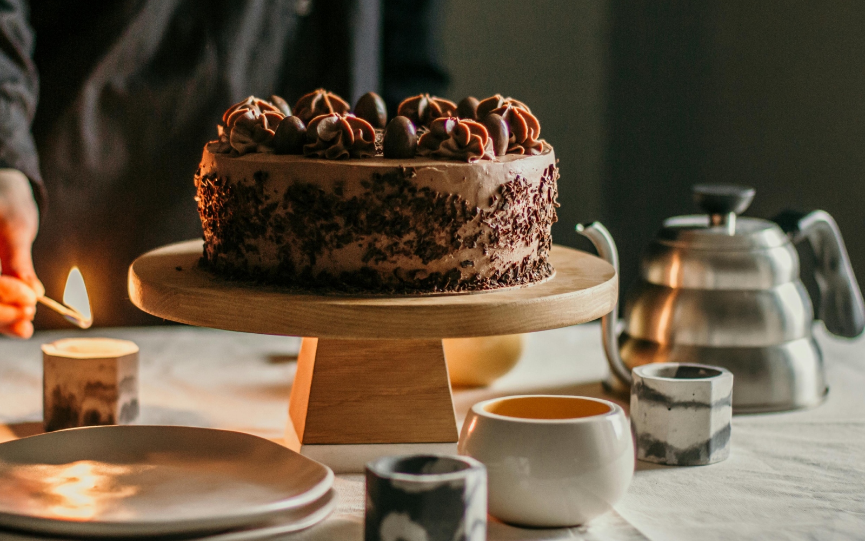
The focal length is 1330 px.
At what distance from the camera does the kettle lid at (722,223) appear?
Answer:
about 997 mm
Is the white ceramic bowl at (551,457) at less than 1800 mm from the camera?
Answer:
yes
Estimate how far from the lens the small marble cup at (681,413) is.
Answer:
about 844 mm
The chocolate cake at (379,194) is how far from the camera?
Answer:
about 802 mm
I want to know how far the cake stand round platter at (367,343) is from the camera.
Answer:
about 860 mm
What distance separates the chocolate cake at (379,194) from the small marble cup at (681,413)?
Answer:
about 237 mm
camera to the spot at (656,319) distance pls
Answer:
about 994 mm
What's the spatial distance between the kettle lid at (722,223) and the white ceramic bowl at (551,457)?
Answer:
about 350 mm
